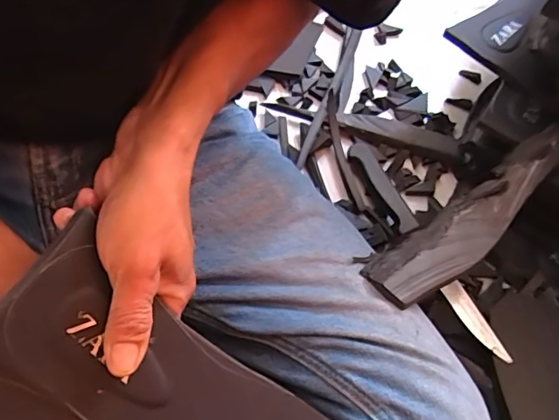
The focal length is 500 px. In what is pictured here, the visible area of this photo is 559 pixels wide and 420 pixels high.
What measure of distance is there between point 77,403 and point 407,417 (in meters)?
0.20

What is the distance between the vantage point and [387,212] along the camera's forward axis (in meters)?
0.53

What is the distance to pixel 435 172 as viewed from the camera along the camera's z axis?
577 mm

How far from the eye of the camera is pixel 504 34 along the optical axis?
20.93 inches

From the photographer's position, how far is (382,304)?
14.40 inches

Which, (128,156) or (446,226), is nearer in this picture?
(128,156)

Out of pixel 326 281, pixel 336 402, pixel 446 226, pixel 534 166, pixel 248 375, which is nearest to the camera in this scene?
pixel 248 375

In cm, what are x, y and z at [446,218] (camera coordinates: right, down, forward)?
(13.7, 0.6, 41.7)

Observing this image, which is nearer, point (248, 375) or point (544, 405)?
point (248, 375)

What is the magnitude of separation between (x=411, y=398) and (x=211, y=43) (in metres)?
0.26

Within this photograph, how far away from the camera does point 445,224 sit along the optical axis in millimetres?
412

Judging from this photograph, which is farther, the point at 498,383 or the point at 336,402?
the point at 498,383

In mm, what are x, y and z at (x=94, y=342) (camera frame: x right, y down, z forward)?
(-97, 69, 261)

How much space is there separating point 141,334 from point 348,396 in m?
0.15

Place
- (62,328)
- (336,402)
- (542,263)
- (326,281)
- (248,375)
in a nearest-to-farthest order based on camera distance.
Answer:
(62,328) → (248,375) → (336,402) → (326,281) → (542,263)

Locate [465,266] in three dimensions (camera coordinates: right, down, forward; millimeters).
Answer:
(143, 43, 391)

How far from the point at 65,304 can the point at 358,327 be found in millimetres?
195

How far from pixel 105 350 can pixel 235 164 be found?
0.630 ft

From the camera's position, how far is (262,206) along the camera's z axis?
0.39 m

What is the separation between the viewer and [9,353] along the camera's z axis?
241 mm

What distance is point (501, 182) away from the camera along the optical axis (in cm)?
43.9

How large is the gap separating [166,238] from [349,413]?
17.4 cm

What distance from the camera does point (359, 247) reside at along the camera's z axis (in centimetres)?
39.8
